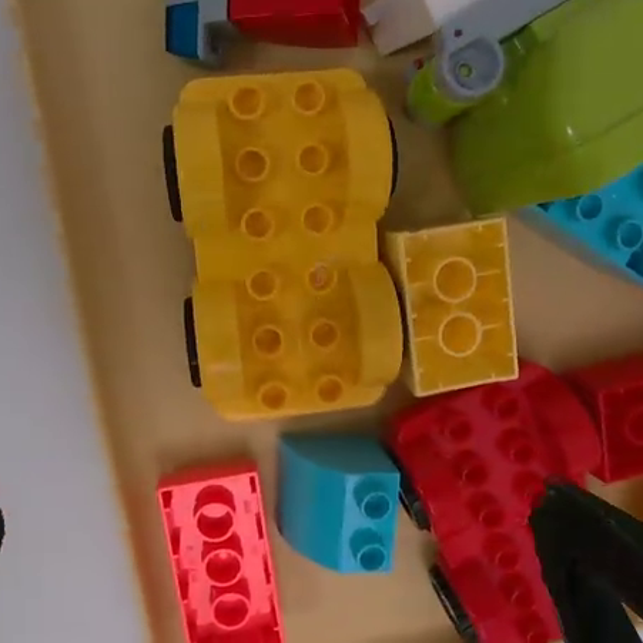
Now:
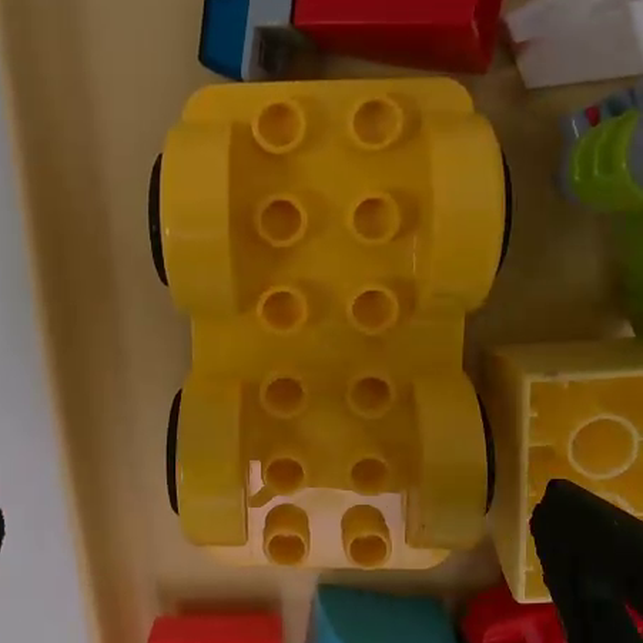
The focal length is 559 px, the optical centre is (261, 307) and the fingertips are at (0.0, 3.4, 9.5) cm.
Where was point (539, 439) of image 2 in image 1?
[415, 280]
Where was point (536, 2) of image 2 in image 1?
out of view
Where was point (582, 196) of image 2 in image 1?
[423, 116]
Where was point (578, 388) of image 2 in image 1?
[433, 239]
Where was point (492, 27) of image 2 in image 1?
[355, 16]
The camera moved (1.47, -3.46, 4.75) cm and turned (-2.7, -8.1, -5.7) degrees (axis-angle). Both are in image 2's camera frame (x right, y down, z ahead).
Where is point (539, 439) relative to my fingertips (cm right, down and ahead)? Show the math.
In image 1: (415, 280)
Lens distortion: small
With the camera's turn undone = (415, 280) rotated by (2.7, 8.1, 5.7) degrees = (508, 272)
Disparity in y = 272 − 439 = -167 px
Pixels from centre = 272 − 307 = -35 px
Depth = (focal length × move down − pixels from centre × move ahead) ÷ disparity = (559 × (-3.46) − (-35) × 4.75) ÷ (-167) = (-1934.14 − (-166.25)) ÷ (-167) = -1767.89 ÷ (-167) = 10.6 cm
Right of the camera = (x − centre x) × depth ÷ focal length = (539 − 261) × 10.6 ÷ 559 = 5.3 cm
Down from the camera = (y − centre y) × depth ÷ focal length = (439 − 307) × 10.6 ÷ 559 = 2.5 cm
Offset = (right, down, depth) − fingertips = (5.3, 2.5, 10.6) − (0.0, 3.4, 9.5) = (5.3, -0.9, 1.1) cm
Between the fingers? no
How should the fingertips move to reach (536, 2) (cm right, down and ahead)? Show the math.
In image 1: out of view, so can't triangulate
Depth by eye ≈ 9.7 cm
Right of the camera = (x − centre x) × depth ÷ focal length = (536 − 261) × 9.7 ÷ 559 = 4.8 cm
Down from the camera = (y − centre y) × depth ÷ focal length = (2 − 307) × 9.7 ÷ 559 = -5.3 cm
Offset = (right, down, depth) − fingertips = (4.8, -5.3, 9.7) − (0.0, 3.4, 9.5) = (4.8, -8.7, 0.2) cm
Between the fingers? no
